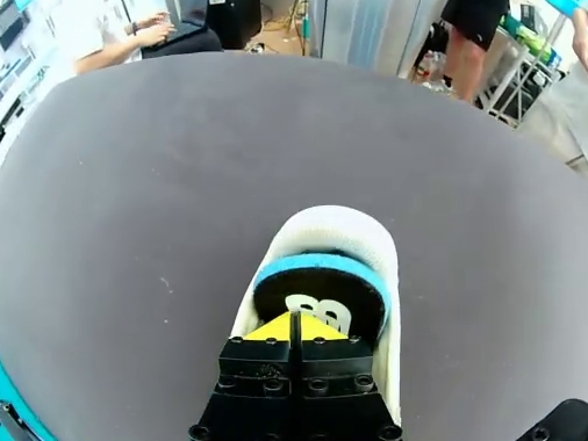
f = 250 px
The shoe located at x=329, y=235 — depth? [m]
0.091 m
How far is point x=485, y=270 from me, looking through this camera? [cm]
18.7 cm
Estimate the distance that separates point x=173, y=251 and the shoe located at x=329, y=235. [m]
0.162 m
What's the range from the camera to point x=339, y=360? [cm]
6.9 cm
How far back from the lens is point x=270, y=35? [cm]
175.6 cm
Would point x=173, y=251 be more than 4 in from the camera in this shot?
Yes
